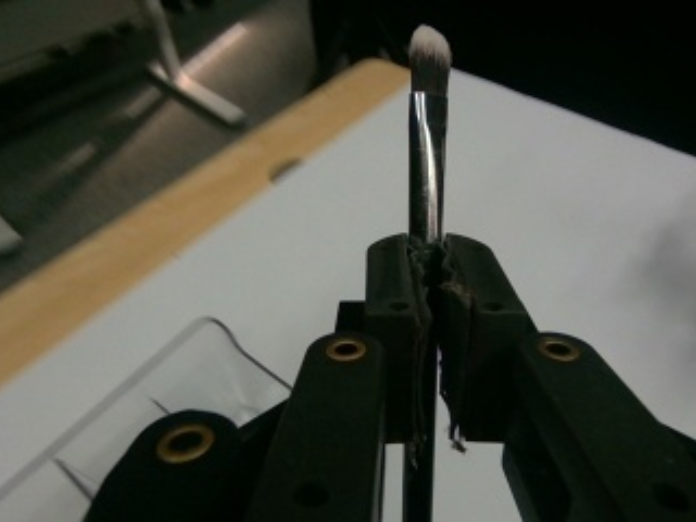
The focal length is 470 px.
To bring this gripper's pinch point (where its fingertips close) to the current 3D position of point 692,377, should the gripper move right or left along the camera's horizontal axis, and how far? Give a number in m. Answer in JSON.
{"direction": "right", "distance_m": 0.223}

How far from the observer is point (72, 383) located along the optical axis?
0.330m

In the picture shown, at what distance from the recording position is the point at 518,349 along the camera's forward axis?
2.84 inches

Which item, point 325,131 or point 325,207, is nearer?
point 325,207

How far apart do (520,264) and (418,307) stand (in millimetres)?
323

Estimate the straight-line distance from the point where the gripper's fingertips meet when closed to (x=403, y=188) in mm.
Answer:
343

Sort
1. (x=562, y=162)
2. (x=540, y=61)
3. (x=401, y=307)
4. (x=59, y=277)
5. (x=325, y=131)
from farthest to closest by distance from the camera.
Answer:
(x=540, y=61)
(x=325, y=131)
(x=562, y=162)
(x=59, y=277)
(x=401, y=307)

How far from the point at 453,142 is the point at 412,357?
0.444 m

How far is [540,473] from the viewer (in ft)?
0.221

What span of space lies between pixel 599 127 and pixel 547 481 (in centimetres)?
52.9

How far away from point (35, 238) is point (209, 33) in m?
1.189

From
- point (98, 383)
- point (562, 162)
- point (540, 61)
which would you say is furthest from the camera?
point (540, 61)

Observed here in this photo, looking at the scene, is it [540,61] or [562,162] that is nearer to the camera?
[562,162]

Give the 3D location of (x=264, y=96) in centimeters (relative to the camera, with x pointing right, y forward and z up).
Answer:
(-29.9, 172.8, 59.3)

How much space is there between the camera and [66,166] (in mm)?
1507

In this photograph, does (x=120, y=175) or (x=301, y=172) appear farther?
(x=120, y=175)

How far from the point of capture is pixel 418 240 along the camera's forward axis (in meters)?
0.104

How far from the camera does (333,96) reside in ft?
1.915

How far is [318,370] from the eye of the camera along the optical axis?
69mm

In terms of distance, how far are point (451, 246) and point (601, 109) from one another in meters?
1.084

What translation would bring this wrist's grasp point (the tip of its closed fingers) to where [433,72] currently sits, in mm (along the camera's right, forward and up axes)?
(2, -9, 49)

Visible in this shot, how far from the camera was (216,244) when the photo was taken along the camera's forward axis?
406mm

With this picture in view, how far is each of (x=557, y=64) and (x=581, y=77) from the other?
0.066m

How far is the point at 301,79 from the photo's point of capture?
1803 mm

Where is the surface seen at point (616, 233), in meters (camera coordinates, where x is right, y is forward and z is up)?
(0.236, 0.398, 0.024)

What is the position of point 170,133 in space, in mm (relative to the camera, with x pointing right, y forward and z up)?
(-581, 1597, 420)

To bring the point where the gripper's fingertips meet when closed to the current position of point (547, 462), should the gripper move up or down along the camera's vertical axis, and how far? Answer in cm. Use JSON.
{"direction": "down", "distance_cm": 2.1}
